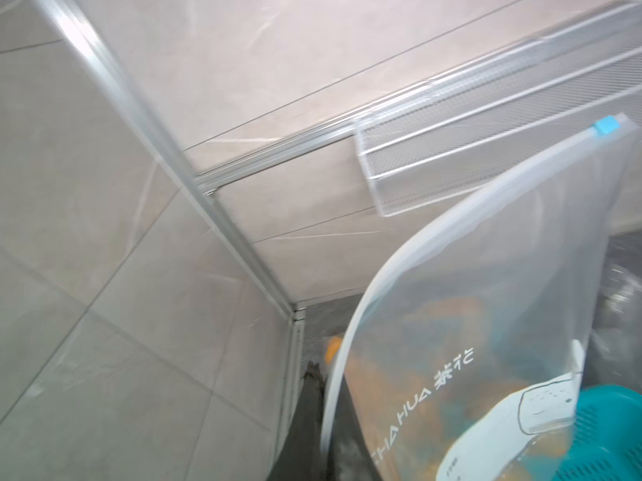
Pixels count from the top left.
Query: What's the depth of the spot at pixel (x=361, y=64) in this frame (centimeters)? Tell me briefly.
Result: 42.1 centimeters, roughly.
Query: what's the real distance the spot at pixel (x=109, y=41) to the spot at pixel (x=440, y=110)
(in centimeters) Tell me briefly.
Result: approx 54.3 centimeters
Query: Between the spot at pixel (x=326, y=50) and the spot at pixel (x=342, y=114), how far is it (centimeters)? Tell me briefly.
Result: Somewhere around 9.5 centimeters.
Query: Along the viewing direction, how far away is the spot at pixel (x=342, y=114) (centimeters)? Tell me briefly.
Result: 46.8 centimeters or so.
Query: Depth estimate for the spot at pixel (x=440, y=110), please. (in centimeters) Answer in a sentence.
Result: The spot at pixel (x=440, y=110) sits about 44.2 centimeters away.
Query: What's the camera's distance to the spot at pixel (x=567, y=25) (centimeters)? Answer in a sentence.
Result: It's 36.9 centimeters away.
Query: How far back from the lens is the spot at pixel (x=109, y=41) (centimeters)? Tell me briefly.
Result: Roughly 41.9 centimeters from the viewpoint.
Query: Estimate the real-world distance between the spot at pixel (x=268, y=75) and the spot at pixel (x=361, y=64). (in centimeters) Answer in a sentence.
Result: That's roughly 15.2 centimeters.
